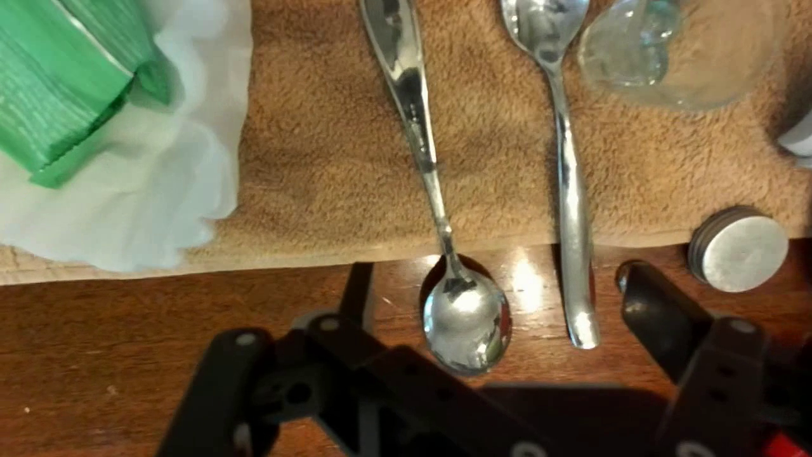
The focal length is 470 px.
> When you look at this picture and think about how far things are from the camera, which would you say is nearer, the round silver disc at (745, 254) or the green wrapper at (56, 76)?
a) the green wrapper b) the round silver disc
a
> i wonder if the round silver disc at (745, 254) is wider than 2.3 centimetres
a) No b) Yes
b
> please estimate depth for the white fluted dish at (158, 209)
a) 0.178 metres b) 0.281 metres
a
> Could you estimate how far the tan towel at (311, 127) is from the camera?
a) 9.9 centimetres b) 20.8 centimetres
b
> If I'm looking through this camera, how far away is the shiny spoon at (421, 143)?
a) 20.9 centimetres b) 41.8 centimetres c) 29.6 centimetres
a
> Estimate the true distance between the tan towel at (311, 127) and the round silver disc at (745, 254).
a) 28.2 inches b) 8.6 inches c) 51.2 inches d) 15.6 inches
b
